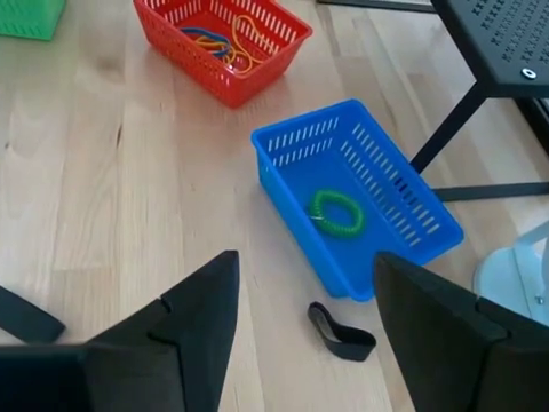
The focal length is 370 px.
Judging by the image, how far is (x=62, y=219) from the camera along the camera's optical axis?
11.38 inches

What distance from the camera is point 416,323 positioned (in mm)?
81

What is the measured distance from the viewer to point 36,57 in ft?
1.18

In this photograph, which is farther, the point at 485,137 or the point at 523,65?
the point at 485,137

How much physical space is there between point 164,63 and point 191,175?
5.59 inches

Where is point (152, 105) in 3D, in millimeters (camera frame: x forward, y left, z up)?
(360, 118, 97)

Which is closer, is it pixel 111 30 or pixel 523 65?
pixel 523 65

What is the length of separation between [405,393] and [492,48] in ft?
0.83

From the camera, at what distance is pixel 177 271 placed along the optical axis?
28.8 cm

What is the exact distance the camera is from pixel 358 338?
0.909 feet

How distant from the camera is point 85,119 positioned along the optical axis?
13.27 inches

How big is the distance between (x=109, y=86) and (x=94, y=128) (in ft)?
0.18

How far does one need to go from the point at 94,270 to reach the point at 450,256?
305 mm

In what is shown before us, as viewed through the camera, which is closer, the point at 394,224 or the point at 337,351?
the point at 337,351

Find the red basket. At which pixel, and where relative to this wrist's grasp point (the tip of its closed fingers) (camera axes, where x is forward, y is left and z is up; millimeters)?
[256,52], offset (314, 31, 194)

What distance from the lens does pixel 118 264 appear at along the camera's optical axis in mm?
281

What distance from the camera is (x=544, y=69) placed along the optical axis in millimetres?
244

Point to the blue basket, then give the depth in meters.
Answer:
(415, 230), 0.321 meters

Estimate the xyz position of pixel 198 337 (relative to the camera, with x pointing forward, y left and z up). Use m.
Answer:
(0.067, 0.014, -0.024)
